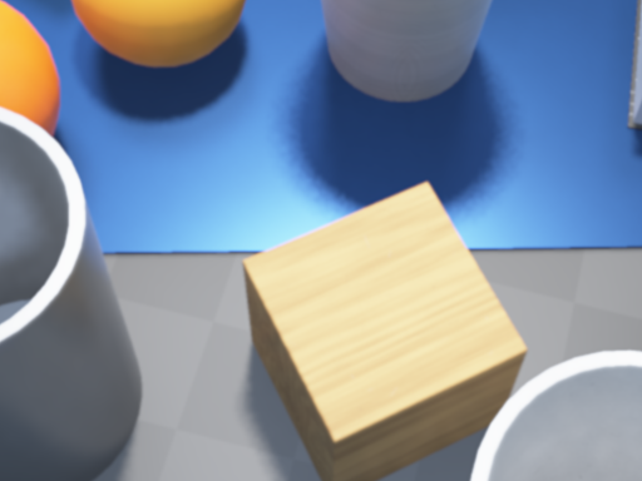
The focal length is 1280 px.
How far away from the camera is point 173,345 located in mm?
403

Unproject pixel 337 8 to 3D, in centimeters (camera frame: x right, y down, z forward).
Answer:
(0.5, -7.4, 40.7)

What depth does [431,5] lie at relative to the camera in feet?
1.266

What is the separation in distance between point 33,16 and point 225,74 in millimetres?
72

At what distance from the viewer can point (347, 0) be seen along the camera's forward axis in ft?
1.301

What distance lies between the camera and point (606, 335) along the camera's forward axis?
0.405m

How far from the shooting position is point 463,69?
1.457 feet

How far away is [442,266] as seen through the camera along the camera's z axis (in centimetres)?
35.2

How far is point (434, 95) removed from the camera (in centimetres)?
44.4

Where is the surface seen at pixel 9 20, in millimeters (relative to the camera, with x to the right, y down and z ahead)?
(-94, -67, 394)

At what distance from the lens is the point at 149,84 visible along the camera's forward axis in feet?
1.463

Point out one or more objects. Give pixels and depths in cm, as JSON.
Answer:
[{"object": "block", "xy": [381, 338], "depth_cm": 34.2}]
